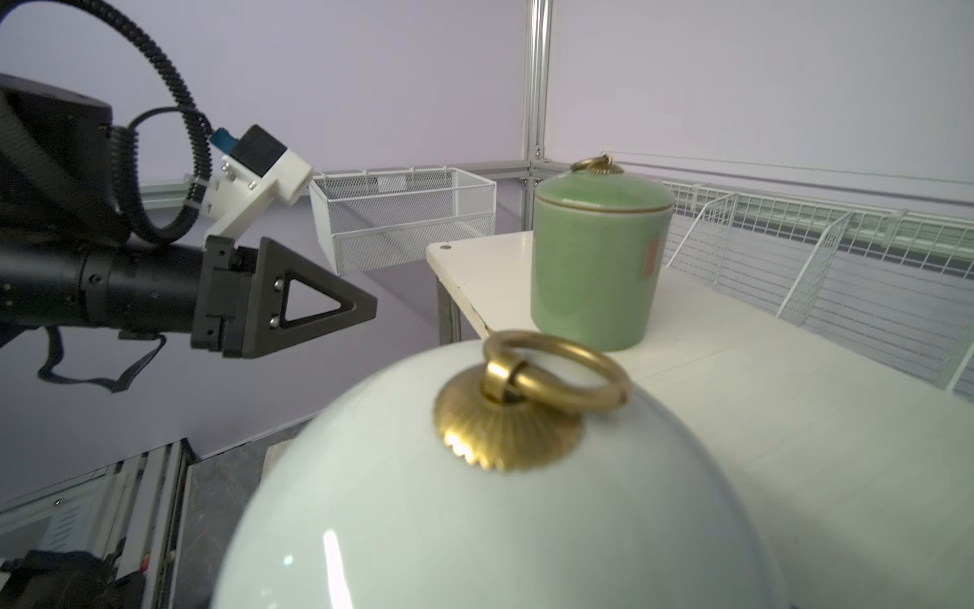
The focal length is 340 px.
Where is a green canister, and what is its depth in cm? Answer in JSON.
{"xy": [603, 210], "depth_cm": 17.1}
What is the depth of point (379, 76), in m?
0.542
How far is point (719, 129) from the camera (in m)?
0.442
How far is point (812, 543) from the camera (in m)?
0.111
